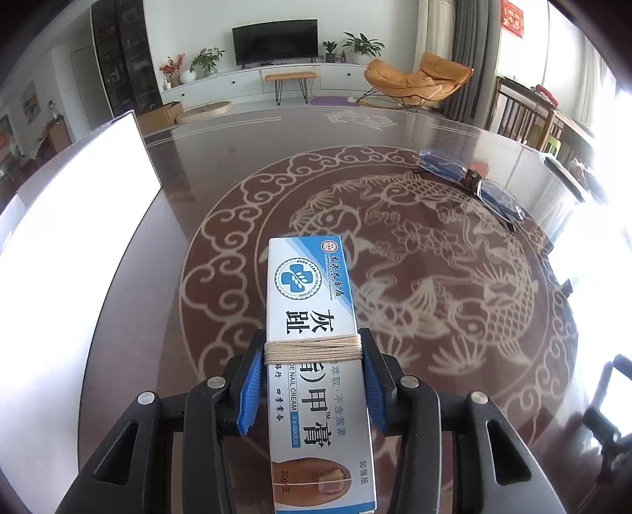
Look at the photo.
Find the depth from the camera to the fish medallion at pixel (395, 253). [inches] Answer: Approximately 6.6 in.
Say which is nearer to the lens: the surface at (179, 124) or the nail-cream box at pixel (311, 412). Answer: The nail-cream box at pixel (311, 412).
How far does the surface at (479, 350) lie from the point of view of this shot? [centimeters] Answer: Approximately 12.2 cm.
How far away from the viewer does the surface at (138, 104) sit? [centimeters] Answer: Approximately 187.3 cm.
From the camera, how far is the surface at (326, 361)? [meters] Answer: Approximately 0.095 m.
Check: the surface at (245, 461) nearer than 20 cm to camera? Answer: Yes.
